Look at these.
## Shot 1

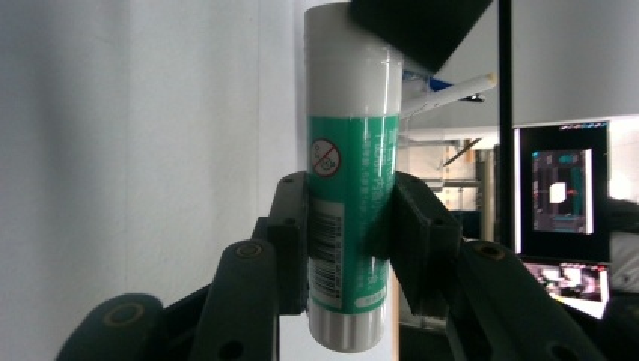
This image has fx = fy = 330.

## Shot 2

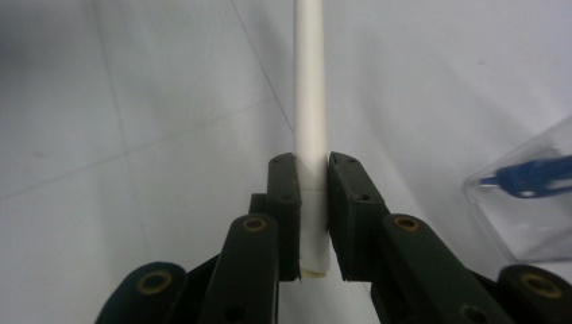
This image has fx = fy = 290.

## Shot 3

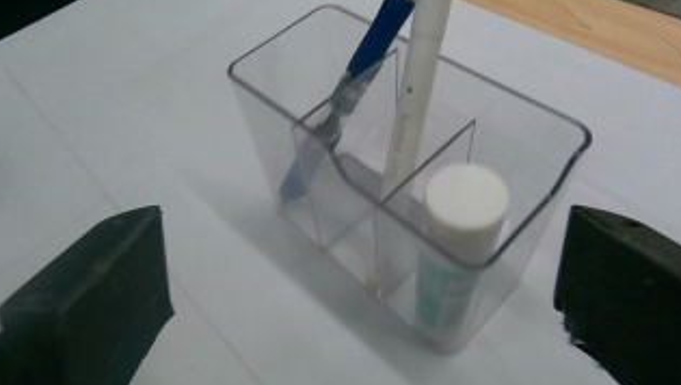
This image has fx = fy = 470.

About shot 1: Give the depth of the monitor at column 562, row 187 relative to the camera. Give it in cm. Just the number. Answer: 165.2
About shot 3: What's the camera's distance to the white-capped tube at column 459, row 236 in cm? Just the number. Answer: 14.8
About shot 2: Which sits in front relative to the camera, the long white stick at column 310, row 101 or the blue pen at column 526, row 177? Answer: long white stick
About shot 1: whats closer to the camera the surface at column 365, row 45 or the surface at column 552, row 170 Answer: surface at column 365, row 45
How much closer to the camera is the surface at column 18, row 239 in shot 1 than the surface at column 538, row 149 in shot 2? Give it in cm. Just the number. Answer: 3.9
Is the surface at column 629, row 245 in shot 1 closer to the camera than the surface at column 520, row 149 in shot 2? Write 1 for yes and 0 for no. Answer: 0
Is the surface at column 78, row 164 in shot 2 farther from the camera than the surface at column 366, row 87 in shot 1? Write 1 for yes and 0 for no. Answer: 1
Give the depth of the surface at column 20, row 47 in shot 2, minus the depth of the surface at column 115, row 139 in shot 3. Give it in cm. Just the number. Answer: -13.1
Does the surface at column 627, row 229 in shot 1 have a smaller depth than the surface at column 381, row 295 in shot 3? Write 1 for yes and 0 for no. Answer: 0
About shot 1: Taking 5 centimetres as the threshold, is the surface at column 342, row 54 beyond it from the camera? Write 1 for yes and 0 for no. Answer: 1
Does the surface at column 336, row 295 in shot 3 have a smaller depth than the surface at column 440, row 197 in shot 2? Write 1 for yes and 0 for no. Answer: 0
